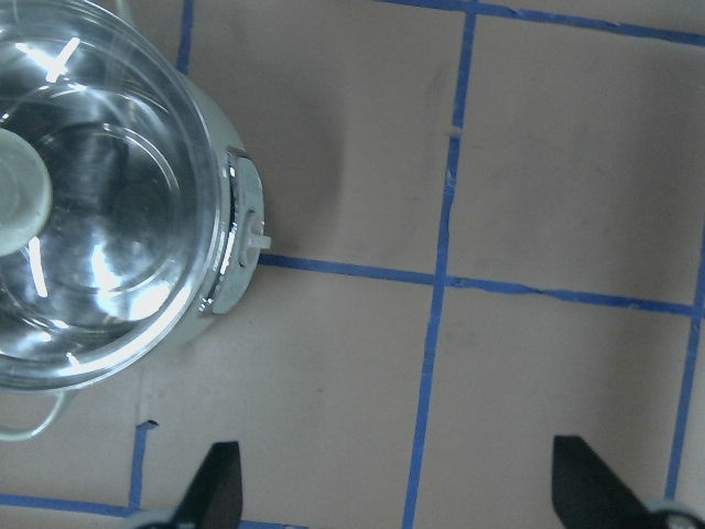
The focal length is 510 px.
From where this photo was taken, how far away is the lid at <110, 255> in centimeters? Digits only. Don't guess: give "none" if it isn't shown.
39.8
Looking at this photo, what's the depth of pixel <399, 192> in centimeters? Digits only.
44.5
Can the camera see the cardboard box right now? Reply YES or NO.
NO
